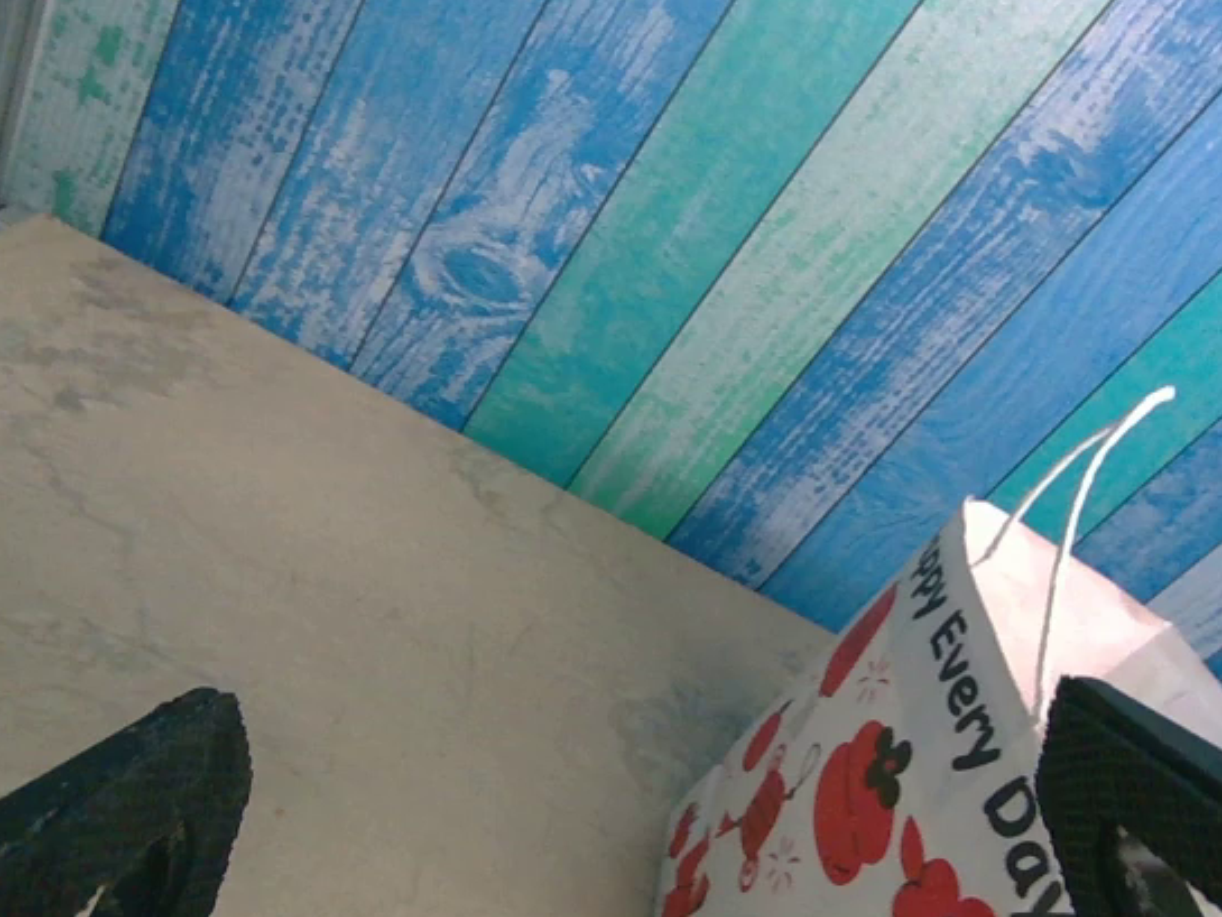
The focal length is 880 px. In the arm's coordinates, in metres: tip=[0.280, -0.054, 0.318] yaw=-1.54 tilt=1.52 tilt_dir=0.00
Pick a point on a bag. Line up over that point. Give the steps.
Bag: pixel (927, 790)
Spot straight below the gripper: below the image
Offset right in the image ≈ 0.172 m
Offset up in the image ≈ 0.122 m
Image right, in the arm's axes = (cos(yaw), sin(yaw)) = (cos(-1.54), sin(-1.54)) = (0.031, -1.000)
Image up, in the arm's axes = (-sin(yaw), cos(yaw)) = (1.000, 0.031)
Move = offset right * image right + offset up * image up = 0.172 * (0.031, -1.000) + 0.122 * (1.000, 0.031) = (0.127, -0.168) m
New position = tip + move = (0.280, -0.054) + (0.127, -0.168) = (0.407, -0.222) m
Distance to move = sqrt(0.127^2 + (-0.168)^2) = 0.211 m
Lined up before moving (within 0.02 m)? 0.211 >= 0.02, so no
